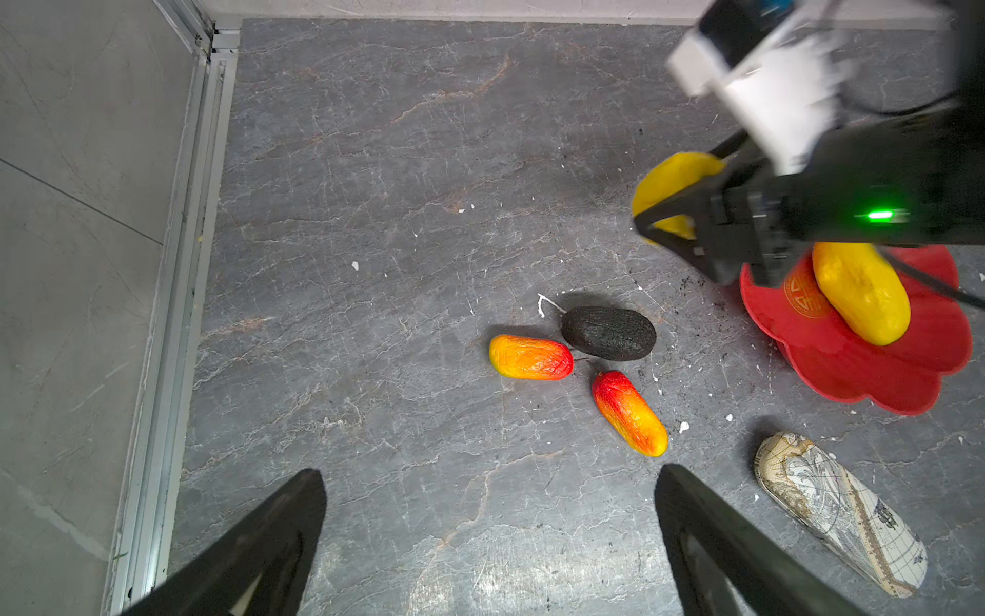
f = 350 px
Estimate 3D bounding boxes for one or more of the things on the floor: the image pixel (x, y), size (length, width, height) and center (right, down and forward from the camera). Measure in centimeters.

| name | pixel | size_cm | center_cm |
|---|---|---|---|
| red and yellow fruit | [617, 399] | [7.9, 3.3, 3.9] | [12.8, 9.4, 34.1] |
| dark avocado | [609, 333] | [8.7, 4.4, 4.8] | [11.3, 2.6, 35.1] |

